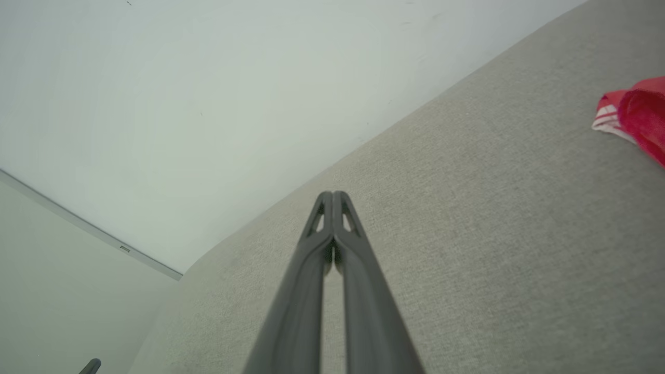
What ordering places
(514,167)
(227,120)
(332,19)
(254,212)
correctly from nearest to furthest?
1. (514,167)
2. (332,19)
3. (227,120)
4. (254,212)

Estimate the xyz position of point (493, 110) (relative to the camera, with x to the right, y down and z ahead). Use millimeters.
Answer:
(186, -84, 287)

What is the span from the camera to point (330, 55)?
0.545 meters

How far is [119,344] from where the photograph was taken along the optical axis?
87.0cm

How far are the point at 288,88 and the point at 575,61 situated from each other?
0.499 metres

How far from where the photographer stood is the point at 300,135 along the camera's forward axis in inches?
25.99

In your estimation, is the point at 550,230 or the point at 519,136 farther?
the point at 519,136

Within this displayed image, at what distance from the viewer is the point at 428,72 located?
552mm

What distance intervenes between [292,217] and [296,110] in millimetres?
297

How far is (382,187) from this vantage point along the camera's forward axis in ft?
1.070

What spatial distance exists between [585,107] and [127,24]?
78.5 cm

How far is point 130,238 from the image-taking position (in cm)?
97.3

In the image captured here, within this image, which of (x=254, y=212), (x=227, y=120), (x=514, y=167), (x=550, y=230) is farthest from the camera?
(x=254, y=212)

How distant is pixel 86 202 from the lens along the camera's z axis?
34.48 inches

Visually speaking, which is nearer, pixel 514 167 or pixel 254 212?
pixel 514 167

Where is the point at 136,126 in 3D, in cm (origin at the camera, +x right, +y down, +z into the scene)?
(-52.6, -15.8, 68.1)

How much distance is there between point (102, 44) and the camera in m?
0.560

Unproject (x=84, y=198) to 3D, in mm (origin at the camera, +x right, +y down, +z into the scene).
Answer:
(-860, 48, 864)

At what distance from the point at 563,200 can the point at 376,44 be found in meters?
0.468

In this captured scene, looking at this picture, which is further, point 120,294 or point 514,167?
point 120,294

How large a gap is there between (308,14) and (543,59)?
41.1 centimetres

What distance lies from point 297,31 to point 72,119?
2.242 feet

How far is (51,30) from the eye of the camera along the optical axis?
0.541m
